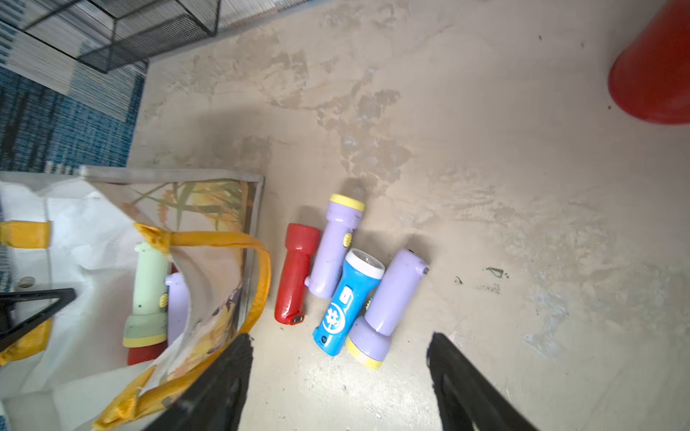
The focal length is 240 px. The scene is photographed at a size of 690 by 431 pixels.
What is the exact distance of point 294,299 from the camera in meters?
0.312

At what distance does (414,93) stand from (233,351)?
0.339 metres

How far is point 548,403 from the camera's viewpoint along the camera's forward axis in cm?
22.5

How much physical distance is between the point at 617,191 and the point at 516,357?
0.582 ft

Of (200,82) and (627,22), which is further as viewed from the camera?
(200,82)

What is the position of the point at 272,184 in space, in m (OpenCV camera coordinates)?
(-0.111, -0.044, 0.392)

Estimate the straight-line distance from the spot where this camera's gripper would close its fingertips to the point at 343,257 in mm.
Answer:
205

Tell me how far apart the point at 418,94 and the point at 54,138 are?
0.748m

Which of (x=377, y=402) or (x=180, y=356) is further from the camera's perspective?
(x=377, y=402)

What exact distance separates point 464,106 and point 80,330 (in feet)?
1.775

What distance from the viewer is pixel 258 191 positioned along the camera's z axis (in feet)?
1.298

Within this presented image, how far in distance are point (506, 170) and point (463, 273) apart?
117 mm

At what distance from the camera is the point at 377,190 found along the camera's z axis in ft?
1.058

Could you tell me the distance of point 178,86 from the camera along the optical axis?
0.542 meters

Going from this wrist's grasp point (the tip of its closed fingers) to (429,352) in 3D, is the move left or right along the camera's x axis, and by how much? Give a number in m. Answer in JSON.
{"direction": "right", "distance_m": 0.035}

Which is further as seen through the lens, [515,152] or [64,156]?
[64,156]

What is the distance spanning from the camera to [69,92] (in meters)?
0.539

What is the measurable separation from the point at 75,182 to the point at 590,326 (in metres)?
0.550

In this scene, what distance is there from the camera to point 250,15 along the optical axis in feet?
1.609

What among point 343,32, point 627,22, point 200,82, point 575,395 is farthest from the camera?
point 200,82

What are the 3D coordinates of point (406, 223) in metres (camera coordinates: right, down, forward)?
(0.081, 0.011, 0.301)

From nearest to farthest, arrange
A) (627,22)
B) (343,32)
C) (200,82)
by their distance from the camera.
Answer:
1. (627,22)
2. (343,32)
3. (200,82)

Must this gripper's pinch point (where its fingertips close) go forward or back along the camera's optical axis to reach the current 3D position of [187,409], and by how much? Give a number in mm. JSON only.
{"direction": "back", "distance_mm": 35}

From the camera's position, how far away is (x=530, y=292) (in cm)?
24.3

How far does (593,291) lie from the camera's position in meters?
0.226

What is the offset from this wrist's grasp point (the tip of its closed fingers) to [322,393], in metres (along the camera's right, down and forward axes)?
(-0.024, 0.161, 0.211)

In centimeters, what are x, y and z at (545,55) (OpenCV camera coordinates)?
(23.0, -16.6, 27.2)
